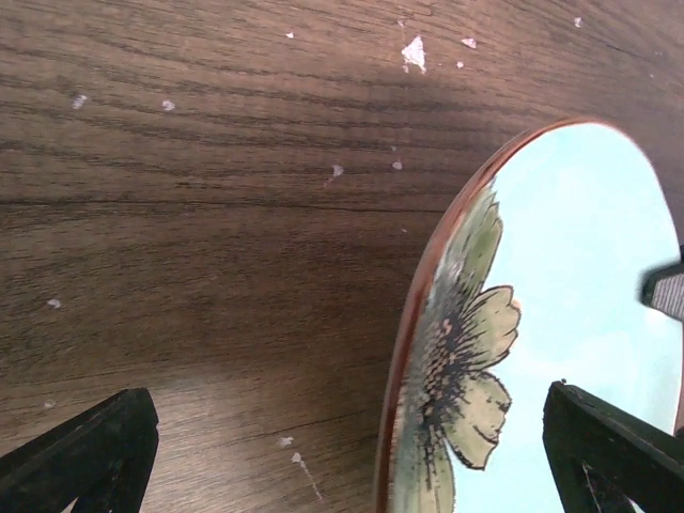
the point at (335, 310)/the point at (186, 423) closer to camera: The point at (186, 423)
the point at (95, 359)/the point at (345, 483) closer to camera: The point at (95, 359)
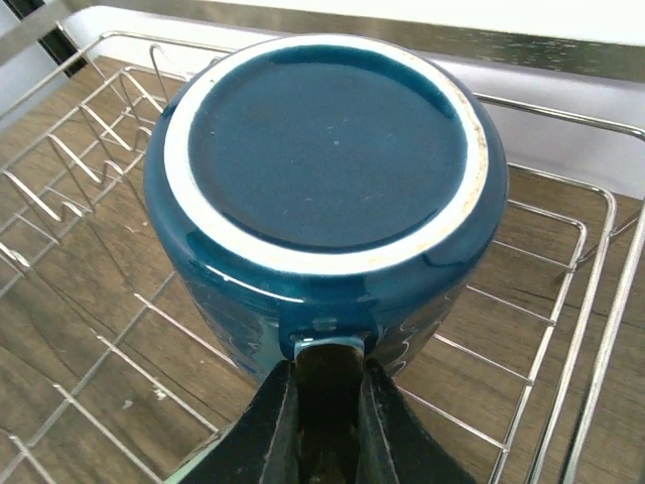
the point at (187, 402)/the point at (72, 167) closer to camera: The point at (187, 402)
the point at (96, 87)/the point at (211, 408) closer to camera: The point at (211, 408)
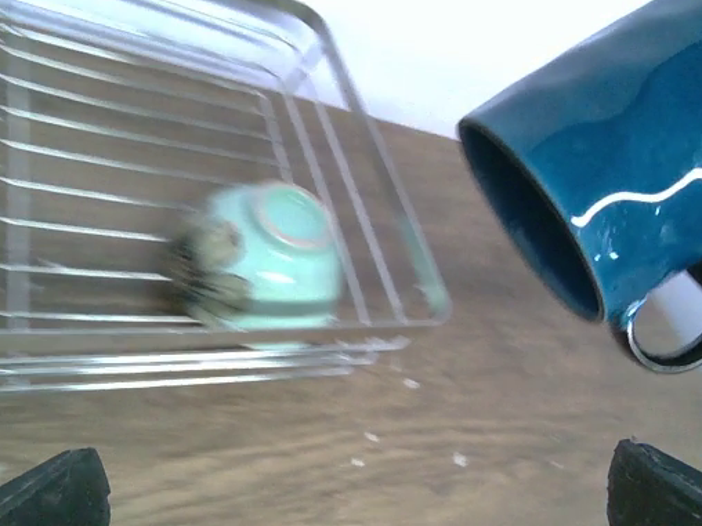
the point at (21, 497)/the point at (307, 424) closer to camera: The point at (21, 497)
the point at (510, 253)/the point at (2, 95) closer to camera: The point at (2, 95)
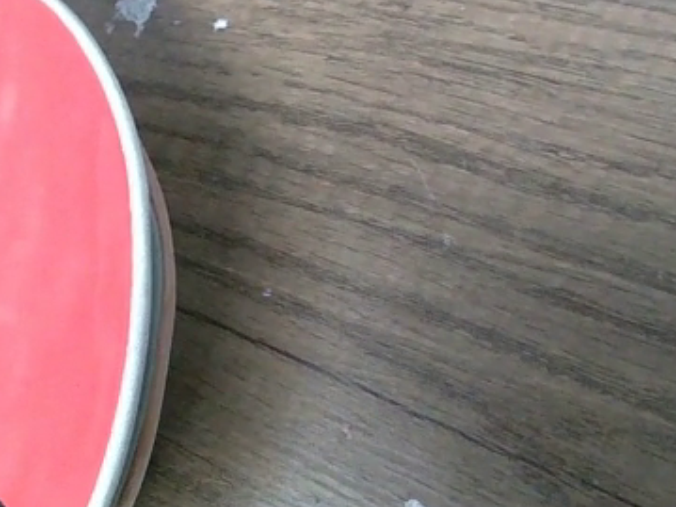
the point at (590, 238)/the point at (23, 55) closer to camera: The point at (590, 238)
